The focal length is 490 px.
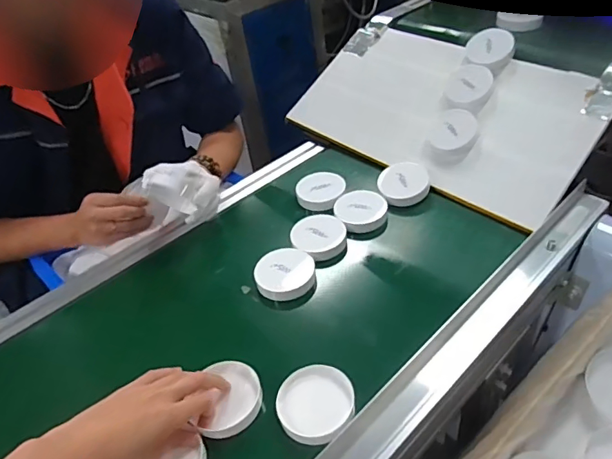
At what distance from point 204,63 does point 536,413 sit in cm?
77.0

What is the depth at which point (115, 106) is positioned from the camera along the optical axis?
0.85m

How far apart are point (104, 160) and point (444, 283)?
646 mm

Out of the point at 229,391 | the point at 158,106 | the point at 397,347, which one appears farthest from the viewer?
the point at 158,106

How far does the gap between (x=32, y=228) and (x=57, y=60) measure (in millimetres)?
293

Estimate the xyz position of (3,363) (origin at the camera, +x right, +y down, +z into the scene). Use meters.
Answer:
(-0.404, 0.181, 0.689)

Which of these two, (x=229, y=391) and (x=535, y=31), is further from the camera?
(x=535, y=31)

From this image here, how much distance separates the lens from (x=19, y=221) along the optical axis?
0.86 meters

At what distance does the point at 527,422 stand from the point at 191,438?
1.051 feet

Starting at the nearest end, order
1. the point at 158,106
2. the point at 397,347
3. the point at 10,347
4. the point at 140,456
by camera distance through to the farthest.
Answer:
1. the point at 140,456
2. the point at 397,347
3. the point at 10,347
4. the point at 158,106

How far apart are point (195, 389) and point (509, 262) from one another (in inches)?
15.43

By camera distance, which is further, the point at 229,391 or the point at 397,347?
the point at 397,347

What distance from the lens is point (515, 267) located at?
1.968 ft

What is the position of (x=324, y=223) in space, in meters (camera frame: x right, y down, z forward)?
(0.027, -0.009, 0.696)

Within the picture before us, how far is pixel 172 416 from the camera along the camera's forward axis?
1.483 ft

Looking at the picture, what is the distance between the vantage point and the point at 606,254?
2.047ft

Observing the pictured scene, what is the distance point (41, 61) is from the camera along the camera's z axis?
872mm

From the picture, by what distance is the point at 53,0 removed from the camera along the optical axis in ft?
2.75

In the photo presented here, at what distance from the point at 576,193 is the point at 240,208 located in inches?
19.79

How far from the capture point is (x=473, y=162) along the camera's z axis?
2.403ft

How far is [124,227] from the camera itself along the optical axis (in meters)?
0.79

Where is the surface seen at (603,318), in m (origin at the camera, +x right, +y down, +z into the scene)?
(0.295, 0.088, 0.463)
